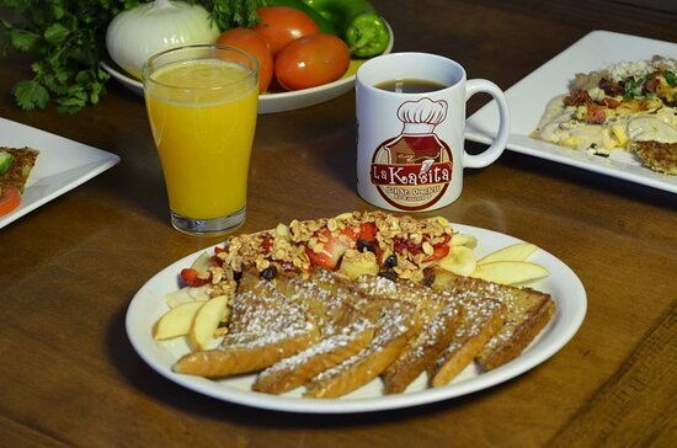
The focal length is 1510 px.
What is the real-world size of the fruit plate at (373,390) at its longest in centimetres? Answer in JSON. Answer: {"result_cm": 27.3}
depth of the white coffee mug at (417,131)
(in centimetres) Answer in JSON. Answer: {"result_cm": 111.9}
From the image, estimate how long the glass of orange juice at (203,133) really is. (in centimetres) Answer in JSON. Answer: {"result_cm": 14.0}
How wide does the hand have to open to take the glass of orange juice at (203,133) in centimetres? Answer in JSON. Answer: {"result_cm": 7.5}
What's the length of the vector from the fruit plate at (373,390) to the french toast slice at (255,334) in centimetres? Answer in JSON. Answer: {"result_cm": 8.4}
